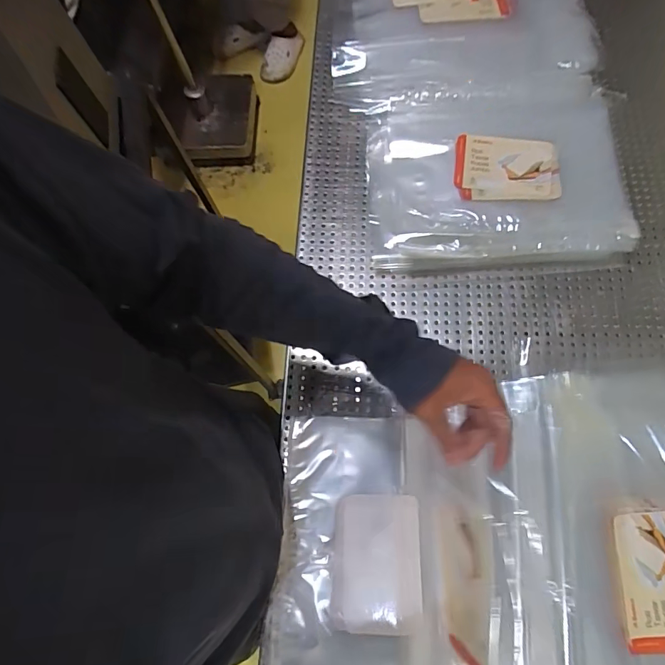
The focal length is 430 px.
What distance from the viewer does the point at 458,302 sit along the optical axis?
55.2 cm

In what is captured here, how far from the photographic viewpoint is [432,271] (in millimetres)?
566

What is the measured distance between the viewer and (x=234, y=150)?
1651 mm

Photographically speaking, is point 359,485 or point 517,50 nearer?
point 359,485

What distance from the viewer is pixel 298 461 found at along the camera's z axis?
0.492 m

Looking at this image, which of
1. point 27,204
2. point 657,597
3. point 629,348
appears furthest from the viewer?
point 629,348

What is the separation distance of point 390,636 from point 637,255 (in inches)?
21.51

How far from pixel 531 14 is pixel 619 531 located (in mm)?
655

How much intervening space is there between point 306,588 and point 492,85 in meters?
0.683

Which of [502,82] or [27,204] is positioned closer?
[27,204]

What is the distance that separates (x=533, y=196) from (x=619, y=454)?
33.9 centimetres

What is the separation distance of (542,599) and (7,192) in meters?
0.500

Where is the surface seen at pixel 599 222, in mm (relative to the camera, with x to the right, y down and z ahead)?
(341, -139, 525)

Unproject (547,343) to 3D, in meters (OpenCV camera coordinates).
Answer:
(0.276, 0.015, 0.520)

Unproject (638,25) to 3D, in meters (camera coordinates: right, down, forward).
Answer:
(0.521, -0.514, 0.723)

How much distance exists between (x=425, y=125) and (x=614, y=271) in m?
0.323

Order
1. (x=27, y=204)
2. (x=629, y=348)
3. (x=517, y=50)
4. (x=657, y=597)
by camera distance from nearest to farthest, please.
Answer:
1. (x=27, y=204)
2. (x=657, y=597)
3. (x=629, y=348)
4. (x=517, y=50)

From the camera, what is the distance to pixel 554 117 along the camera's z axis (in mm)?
560

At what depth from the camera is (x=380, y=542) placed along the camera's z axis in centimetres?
44.6

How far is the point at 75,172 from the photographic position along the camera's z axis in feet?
0.897

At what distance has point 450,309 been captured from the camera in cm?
55.0

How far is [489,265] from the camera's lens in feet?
1.818
